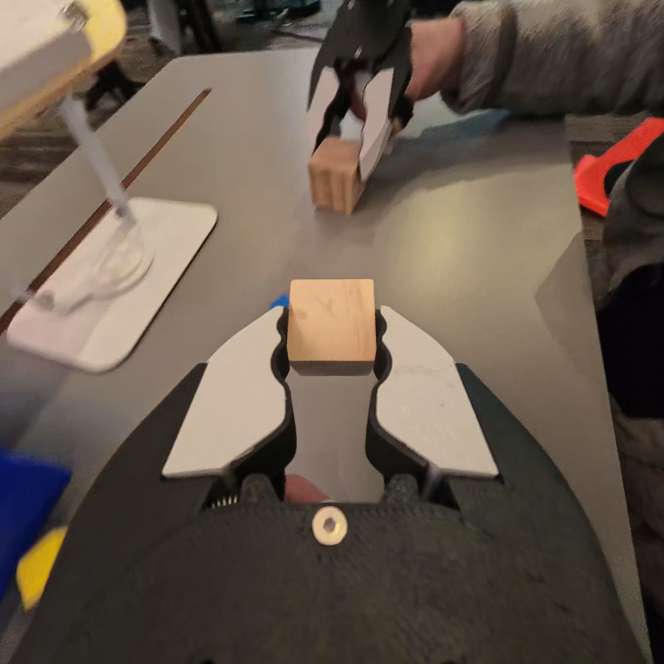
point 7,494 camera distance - 17.4 cm
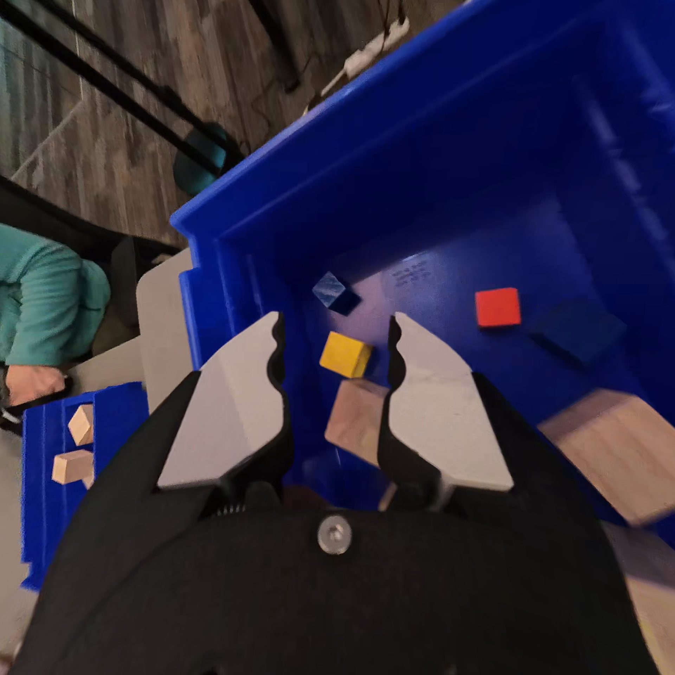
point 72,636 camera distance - 4.1 cm
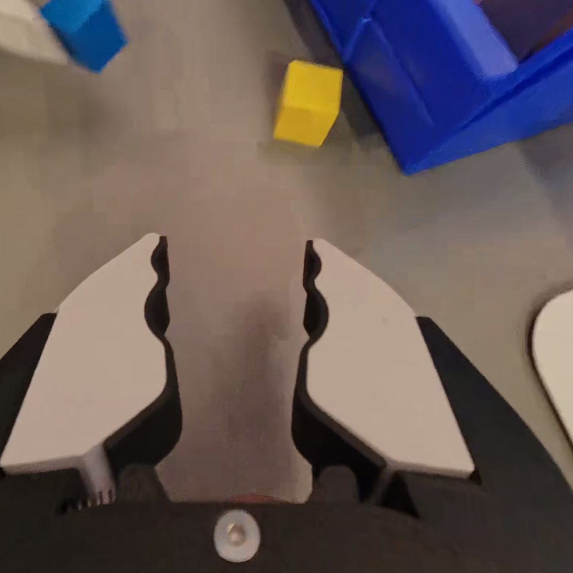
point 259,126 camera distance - 19.3 cm
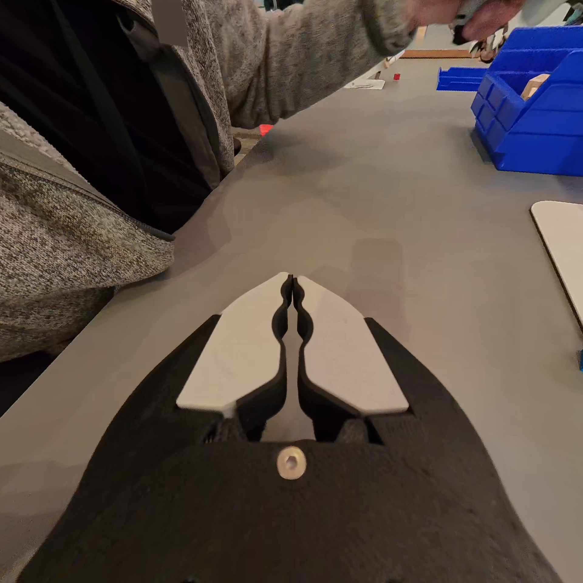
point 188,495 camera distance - 4.5 cm
